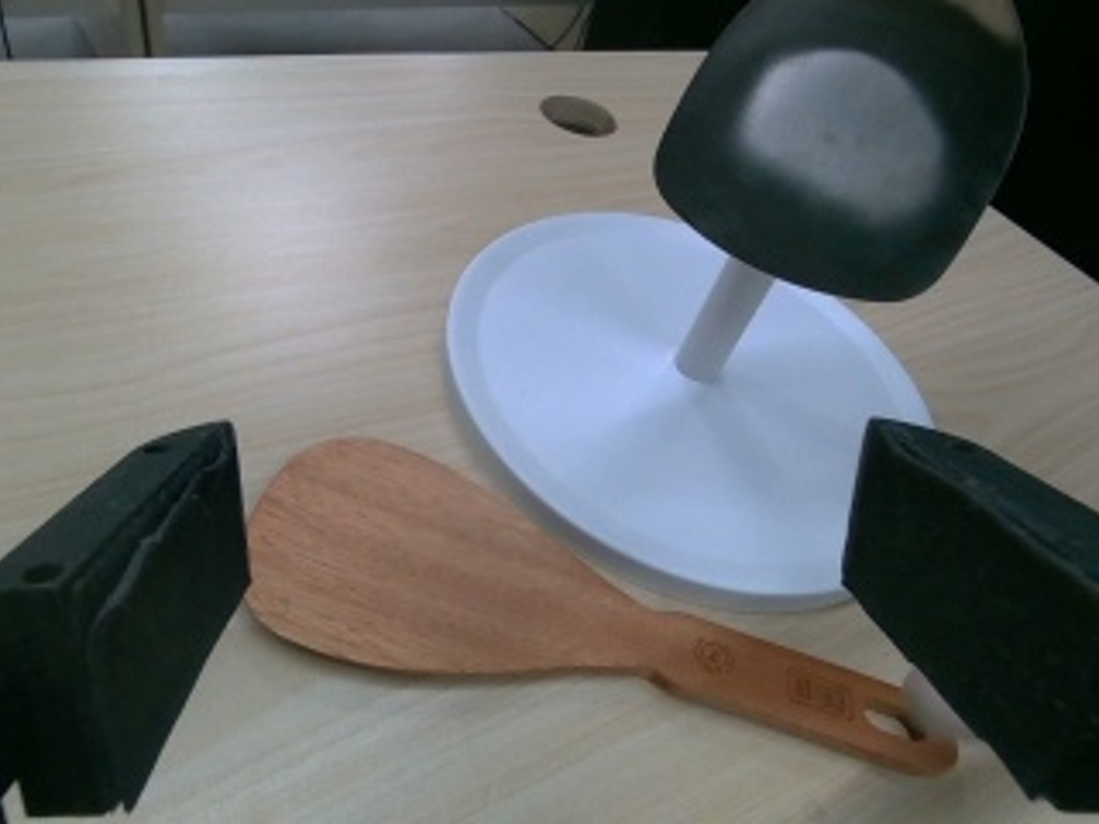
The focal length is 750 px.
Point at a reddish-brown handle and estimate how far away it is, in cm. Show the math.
Pixel: (719, 667)
Edges: (648, 642), (953, 746)
Apparent span = sqrt((953 - 648)^2 + (746 - 642)^2) = 322 px
Physical span: about 9.4 cm
Depth = focal length * physical span / apparent span = 750 * 9.4 / 322 = 21.9 cm
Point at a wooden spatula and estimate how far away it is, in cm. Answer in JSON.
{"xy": [410, 578], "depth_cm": 22.0}
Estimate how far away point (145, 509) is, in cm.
7.3
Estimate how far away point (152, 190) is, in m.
0.326
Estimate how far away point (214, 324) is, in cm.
28.0
